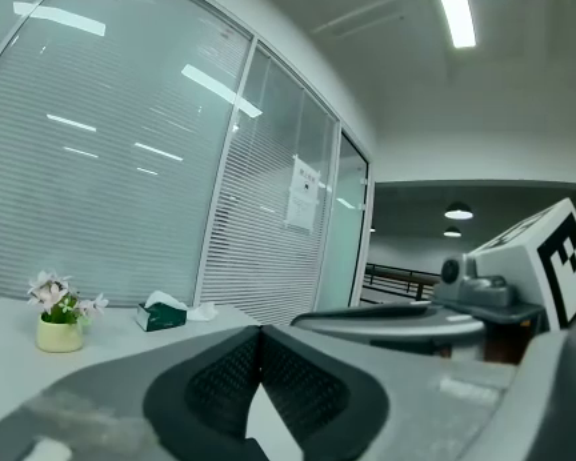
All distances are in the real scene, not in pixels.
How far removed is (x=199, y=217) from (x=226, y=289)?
1.266 feet

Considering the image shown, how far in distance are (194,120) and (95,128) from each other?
405 millimetres

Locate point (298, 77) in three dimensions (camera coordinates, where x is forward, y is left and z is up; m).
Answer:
(1.242, -0.109, 1.096)

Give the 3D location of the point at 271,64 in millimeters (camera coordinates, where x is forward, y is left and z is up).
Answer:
(1055, 68, 1062)

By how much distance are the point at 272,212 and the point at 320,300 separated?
0.964 meters

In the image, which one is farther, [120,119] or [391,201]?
[391,201]

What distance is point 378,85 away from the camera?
7.743 feet

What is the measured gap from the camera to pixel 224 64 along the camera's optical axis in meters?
0.808

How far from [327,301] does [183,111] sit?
179.2cm

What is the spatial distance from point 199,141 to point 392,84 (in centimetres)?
283.3

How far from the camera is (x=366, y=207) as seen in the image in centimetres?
231.9

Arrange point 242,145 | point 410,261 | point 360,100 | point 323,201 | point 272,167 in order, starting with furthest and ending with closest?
point 410,261, point 360,100, point 323,201, point 272,167, point 242,145

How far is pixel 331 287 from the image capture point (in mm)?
1833

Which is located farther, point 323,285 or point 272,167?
point 323,285

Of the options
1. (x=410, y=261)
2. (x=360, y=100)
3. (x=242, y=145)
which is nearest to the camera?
(x=242, y=145)

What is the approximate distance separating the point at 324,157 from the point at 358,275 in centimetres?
136.5

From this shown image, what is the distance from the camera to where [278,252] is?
1217 millimetres

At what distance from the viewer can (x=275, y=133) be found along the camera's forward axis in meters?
1.125

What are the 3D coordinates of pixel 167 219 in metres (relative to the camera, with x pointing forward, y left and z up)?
(0.702, 0.474, 0.042)

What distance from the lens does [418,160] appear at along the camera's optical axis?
2.108 m

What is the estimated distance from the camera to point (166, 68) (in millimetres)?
596

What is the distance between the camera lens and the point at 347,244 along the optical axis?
2024 millimetres

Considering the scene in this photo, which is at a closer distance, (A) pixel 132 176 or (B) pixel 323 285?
(A) pixel 132 176
